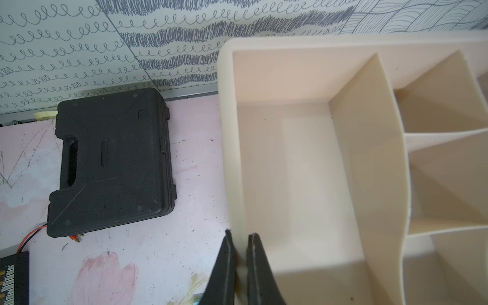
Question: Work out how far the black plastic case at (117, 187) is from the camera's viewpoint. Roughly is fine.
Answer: Its depth is about 29 centimeters.

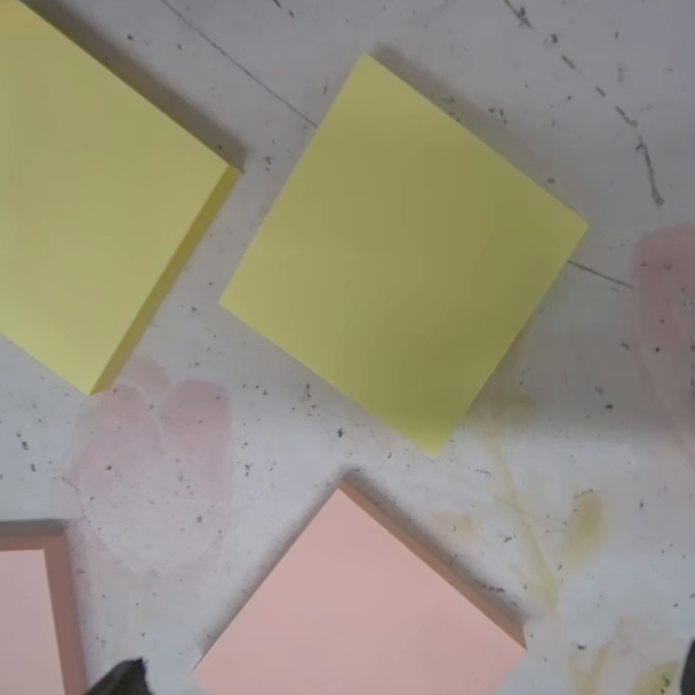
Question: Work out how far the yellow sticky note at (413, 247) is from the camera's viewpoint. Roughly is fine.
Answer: Its depth is about 16 centimeters.

